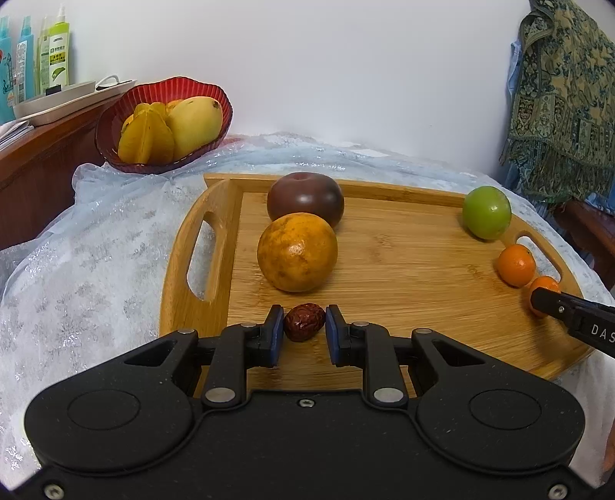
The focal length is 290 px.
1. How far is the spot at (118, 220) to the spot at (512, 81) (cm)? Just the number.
87.1
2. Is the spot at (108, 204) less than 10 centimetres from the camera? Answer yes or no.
no
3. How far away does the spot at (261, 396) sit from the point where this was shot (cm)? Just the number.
6.0
